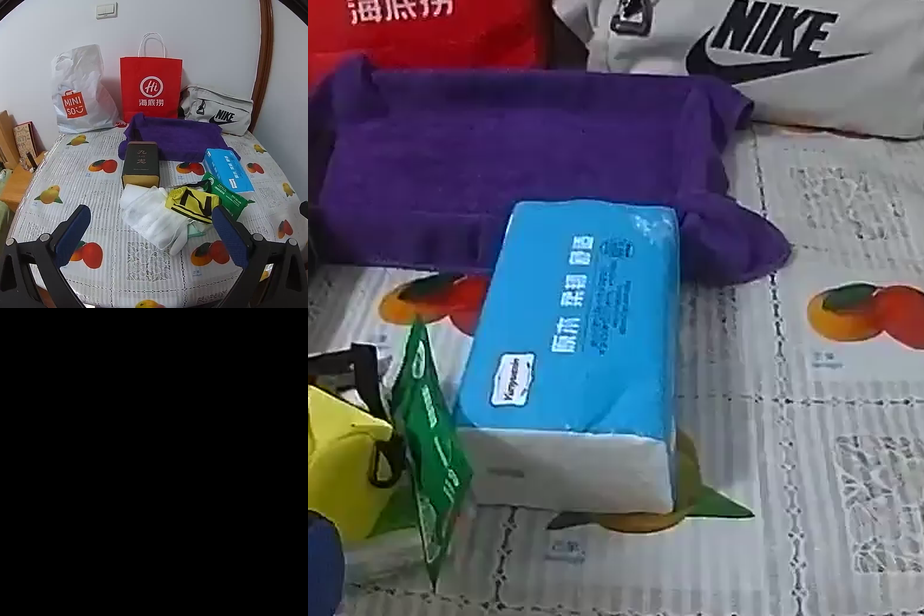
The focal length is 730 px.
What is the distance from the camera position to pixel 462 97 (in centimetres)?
57.6

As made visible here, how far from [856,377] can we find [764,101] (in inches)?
10.70

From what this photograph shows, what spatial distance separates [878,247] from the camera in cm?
44.7

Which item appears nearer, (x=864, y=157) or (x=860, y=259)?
(x=860, y=259)

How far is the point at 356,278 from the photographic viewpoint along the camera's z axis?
0.435 metres

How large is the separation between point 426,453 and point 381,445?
0.062 feet

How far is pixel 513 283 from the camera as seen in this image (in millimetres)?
339

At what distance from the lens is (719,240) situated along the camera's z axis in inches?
16.09

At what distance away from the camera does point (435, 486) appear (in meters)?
0.265

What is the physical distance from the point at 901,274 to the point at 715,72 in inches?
8.75

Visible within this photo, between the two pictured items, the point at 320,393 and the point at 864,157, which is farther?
the point at 864,157

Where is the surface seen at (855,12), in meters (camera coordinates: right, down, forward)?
(0.181, -0.228, 0.505)

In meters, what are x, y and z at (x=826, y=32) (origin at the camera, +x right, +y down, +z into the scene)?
(0.159, -0.211, 0.511)

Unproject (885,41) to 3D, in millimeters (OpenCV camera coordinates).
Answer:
(207, -208, 510)

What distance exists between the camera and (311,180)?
513mm

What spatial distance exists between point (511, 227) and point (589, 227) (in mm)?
42

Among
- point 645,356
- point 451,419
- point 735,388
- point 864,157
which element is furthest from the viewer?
point 864,157

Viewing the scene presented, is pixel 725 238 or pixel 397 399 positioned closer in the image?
pixel 397 399

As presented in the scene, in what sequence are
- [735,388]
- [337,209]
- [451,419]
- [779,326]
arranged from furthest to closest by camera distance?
1. [337,209]
2. [779,326]
3. [735,388]
4. [451,419]

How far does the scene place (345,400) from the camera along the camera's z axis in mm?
307

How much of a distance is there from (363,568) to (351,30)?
0.482 meters

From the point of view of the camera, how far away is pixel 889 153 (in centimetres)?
53.7

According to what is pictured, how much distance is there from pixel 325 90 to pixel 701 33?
12.60 inches
